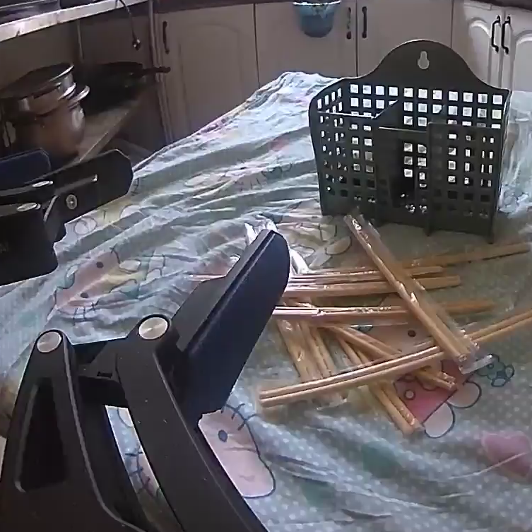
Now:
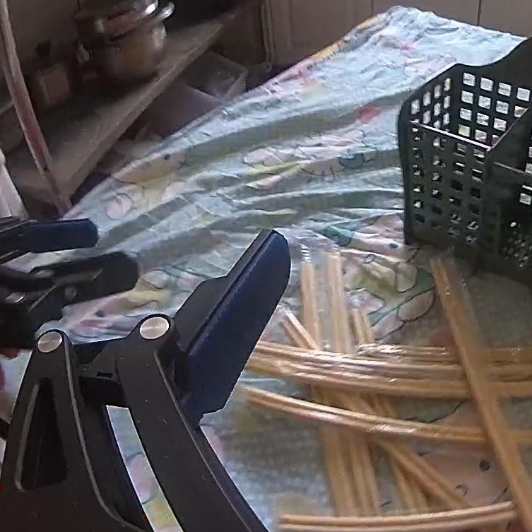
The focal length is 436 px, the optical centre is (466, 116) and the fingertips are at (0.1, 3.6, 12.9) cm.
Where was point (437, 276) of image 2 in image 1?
[350, 225]
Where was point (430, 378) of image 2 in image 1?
[358, 281]
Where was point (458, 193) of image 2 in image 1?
[356, 163]
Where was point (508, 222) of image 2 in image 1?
[398, 192]
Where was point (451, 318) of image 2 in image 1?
[367, 246]
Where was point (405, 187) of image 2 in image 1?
[318, 166]
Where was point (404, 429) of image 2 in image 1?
[345, 311]
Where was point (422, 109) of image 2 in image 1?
[324, 107]
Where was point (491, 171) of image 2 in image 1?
[378, 133]
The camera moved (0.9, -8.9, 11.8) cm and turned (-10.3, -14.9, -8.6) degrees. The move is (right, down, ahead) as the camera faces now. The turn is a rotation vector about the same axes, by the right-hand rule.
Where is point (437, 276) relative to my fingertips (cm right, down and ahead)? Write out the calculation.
In image 1: (350, 225)
Lens distortion: small
Without the rotation = (350, 225) rotated by (10.3, 14.9, 8.6) degrees = (459, 133)
Shift in y = 133 − 276 = -143 px
Pixels from centre = 133 − 116 = 17 px
Depth = (focal length × move down − pixels from centre × move ahead) / shift = (436 × (-8.9) − 17 × 11.8) / (-143) = (-3880.4 − 200.6) / (-143) = -4081 / (-143) = 28.5 cm
Right of the camera ≈ -2.0 cm
Down from the camera ≈ 11.0 cm
Offset = (right, down, depth) − fingertips = (-2.0, 11.0, 28.5) − (0.1, 3.6, 12.9) = (-2.1, 7.4, 15.6) cm
Would the fingertips close on that exact spot? no
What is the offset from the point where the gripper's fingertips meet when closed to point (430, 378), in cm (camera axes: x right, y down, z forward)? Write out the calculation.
In image 1: (358, 281)
Lens distortion: too large to triangulate
Estimated depth ≈ 21.5 cm
Right of the camera ≈ -2.0 cm
Down from the camera ≈ 14.9 cm
Offset = (right, down, depth) − fingertips = (-2.0, 14.9, 21.5) − (0.1, 3.6, 12.9) = (-2.1, 11.3, 8.6) cm
Would the fingertips close on that exact spot? no
